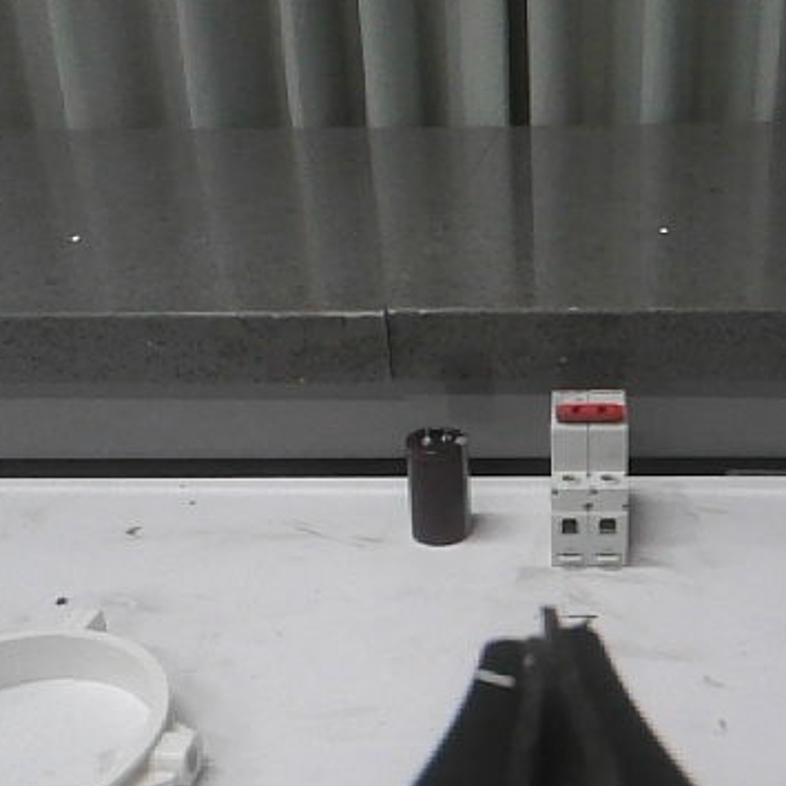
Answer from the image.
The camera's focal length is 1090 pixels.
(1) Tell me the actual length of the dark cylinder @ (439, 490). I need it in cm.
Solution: In the real world, the longest dimension of the dark cylinder @ (439, 490) is about 5.7cm.
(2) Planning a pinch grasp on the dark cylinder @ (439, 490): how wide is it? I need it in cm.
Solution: The dark cylinder @ (439, 490) has a width of 3.0cm.
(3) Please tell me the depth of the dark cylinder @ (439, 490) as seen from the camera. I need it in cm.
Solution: The range from the camera to the dark cylinder @ (439, 490) is 51.7cm.
